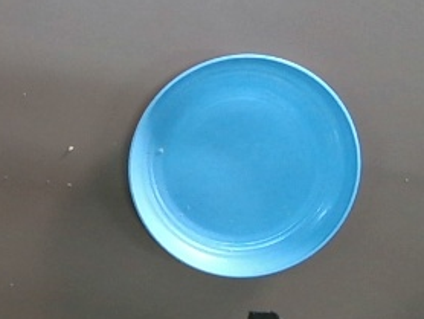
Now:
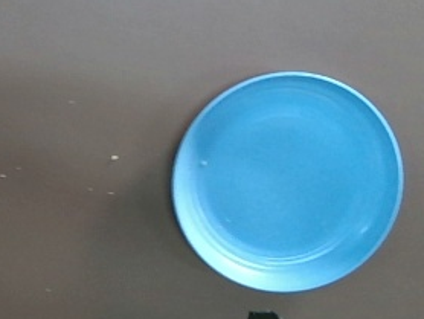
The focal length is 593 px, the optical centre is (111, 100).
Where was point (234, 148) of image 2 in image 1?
[190, 134]
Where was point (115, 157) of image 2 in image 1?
[71, 148]
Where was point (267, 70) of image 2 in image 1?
[220, 54]
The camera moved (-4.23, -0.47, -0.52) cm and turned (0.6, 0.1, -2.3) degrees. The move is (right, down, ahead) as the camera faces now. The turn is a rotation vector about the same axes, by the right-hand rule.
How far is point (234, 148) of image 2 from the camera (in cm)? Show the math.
Same point in image 1: (190, 134)
Lens distortion: small
With the camera's turn undone = (190, 134) rotated by (-0.6, -0.1, 2.3) degrees = (187, 143)
Shift in x = 187 - 234 = -47 px
Pixels from centre = 187 - 111 = 76 px
Depth = (focal length · move right - pixels from centre · move ahead) / shift = (593 · (-4.23) - 76 · (-0.52)) / (-47) = (-2508.39 - (-39.52)) / (-47) = -2468.87 / (-47) = 52.5 cm
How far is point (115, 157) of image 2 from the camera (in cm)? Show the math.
Same point in image 1: (71, 148)
Lens distortion: small
With the camera's turn undone = (71, 148) rotated by (-0.6, -0.1, 2.3) degrees = (68, 153)
Shift in x = 68 - 115 = -47 px
Pixels from centre = 68 - 111 = -43 px
Depth = (focal length · move right - pixels from centre · move ahead) / shift = (593 · (-4.23) - (-43) · (-0.52)) / (-47) = (-2508.39 - 22.36) / (-47) = -2530.75 / (-47) = 53.8 cm
